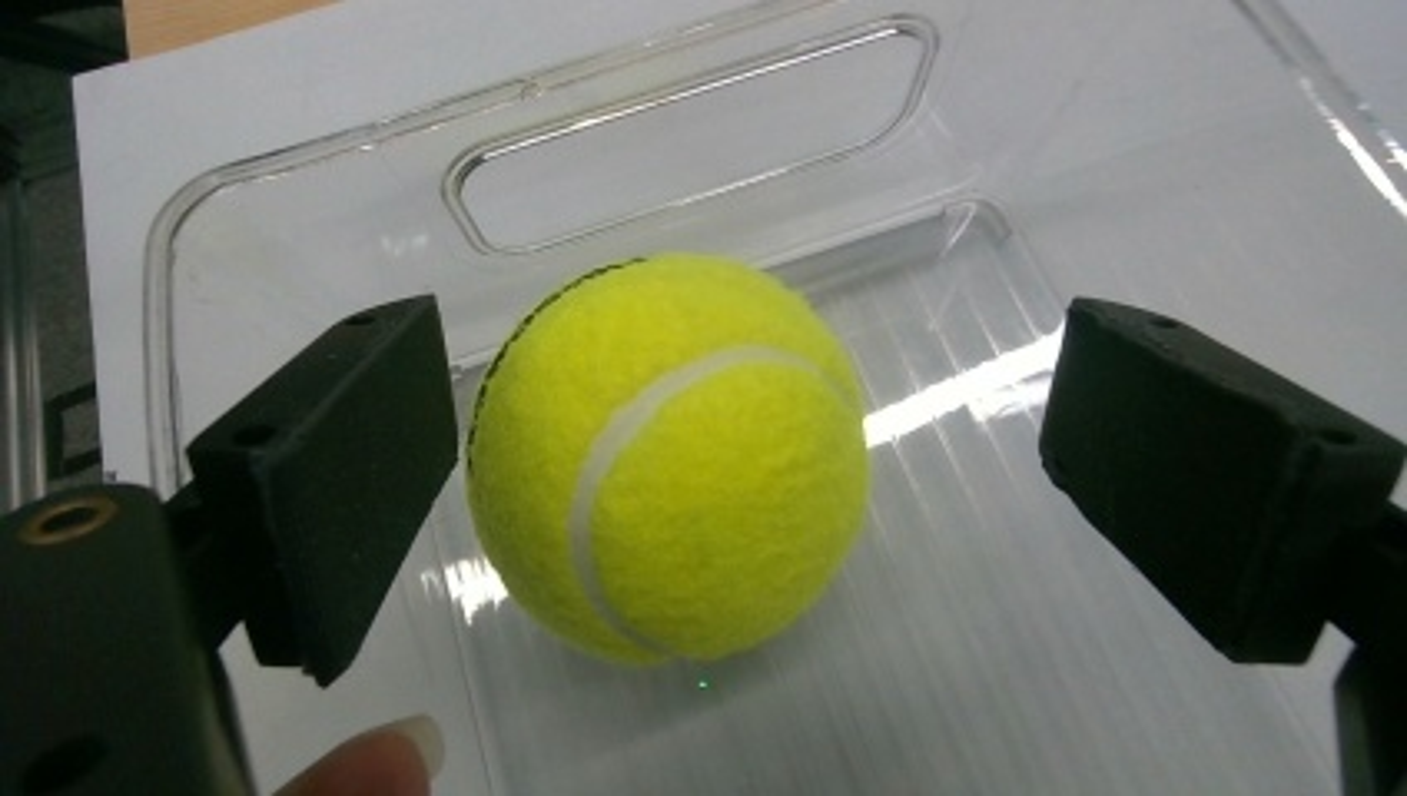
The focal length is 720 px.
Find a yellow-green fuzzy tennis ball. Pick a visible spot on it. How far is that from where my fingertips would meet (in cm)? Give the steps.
Where the fingertips would meet: pixel (735, 367), depth ~ 10.8 cm
Yellow-green fuzzy tennis ball: pixel (665, 452), depth ~ 9.1 cm
Forward = object depth - fingertip depth = 9.1 - 10.8 = -1.7 cm
Right of the fingertips ~ -1.0 cm
Down from the fingertips ~ 1.1 cm
Distance = sqrt(forward**2 + right**2 + down**2) = sqrt((-1.7)**2 + (-1.0)**2 + 1.1**2) = 2.3 cm
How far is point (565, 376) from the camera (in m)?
0.096
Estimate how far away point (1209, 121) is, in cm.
18.3
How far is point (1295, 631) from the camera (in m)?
0.069
